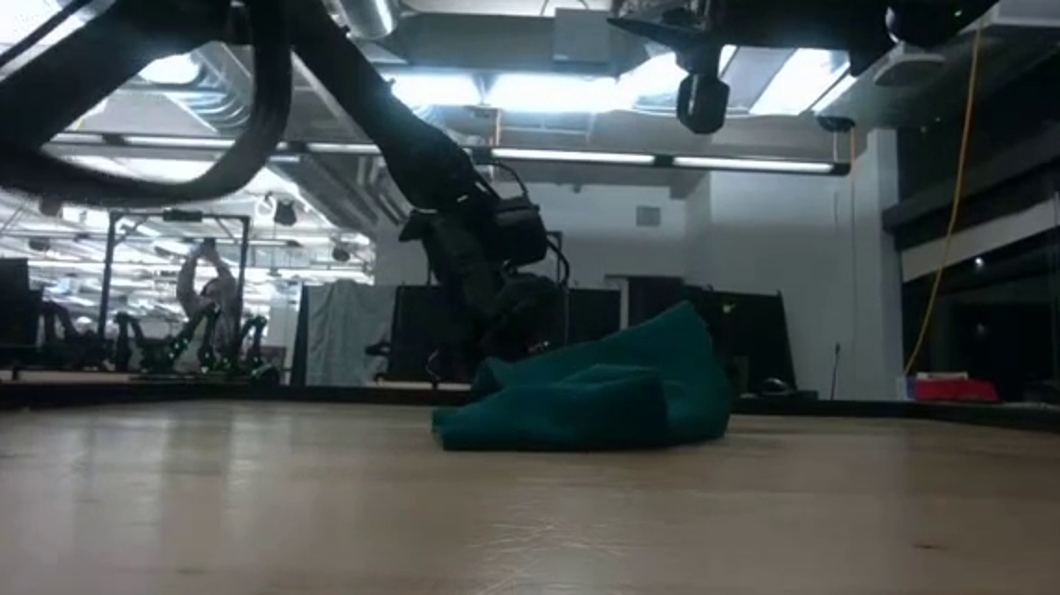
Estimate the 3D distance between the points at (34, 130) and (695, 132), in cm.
48.4
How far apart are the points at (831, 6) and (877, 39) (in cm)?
4.5
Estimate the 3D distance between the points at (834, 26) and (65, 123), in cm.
58.1
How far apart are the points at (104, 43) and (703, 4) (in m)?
0.471
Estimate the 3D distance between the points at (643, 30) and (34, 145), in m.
0.453
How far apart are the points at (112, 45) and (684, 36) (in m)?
0.428
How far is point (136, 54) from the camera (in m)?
0.458
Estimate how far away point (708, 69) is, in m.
0.490
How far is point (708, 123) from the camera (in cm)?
48.7
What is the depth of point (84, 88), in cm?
43.8
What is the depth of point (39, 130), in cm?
42.3
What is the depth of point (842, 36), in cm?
46.7
